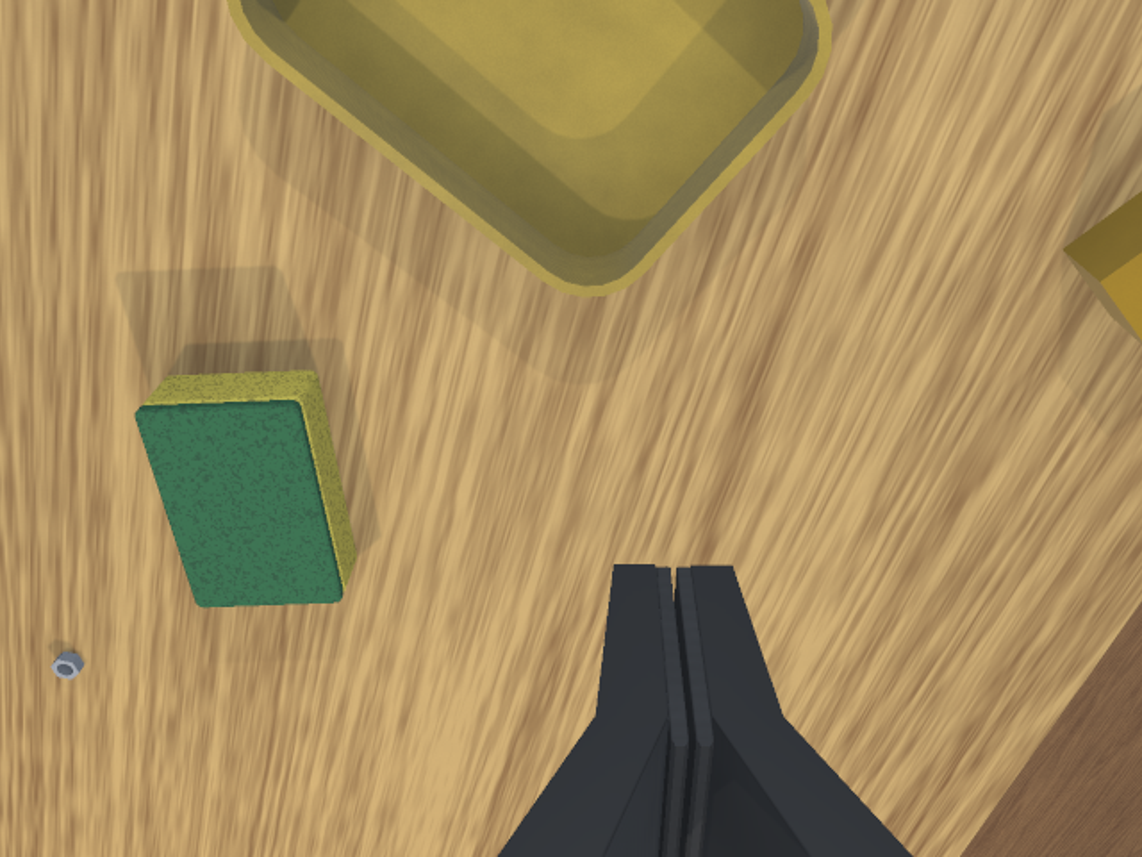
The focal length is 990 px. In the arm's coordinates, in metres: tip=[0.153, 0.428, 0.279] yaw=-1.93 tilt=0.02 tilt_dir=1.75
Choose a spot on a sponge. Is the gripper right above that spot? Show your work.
Sponge: at (250, 486)
Spot straight below the gripper: (631, 97)
Error right in the picture ≈ -0.164 m
Error up in the picture ≈ -0.165 m
Picture right, in the arm's axes = (cos(yaw), sin(yaw)) = (cos(-1.93), sin(-1.93)) = (-0.352, -0.936)
Picture up, in the arm's axes = (-sin(yaw), cos(yaw)) = (0.936, -0.352)
Move = error right × picture right + error up × picture up = -0.164 × (-0.352, -0.936) + (-0.165) × (0.936, -0.352) = (-0.097, 0.212) m
Target = tip + move = (0.153, 0.428) + (-0.097, 0.212) = (0.056, 0.640) m
Length of the move = √((-0.097)² + 0.212²) = 0.233 m
Lined up (within 0.02 m)? 0.233 ≥ 0.02, so no
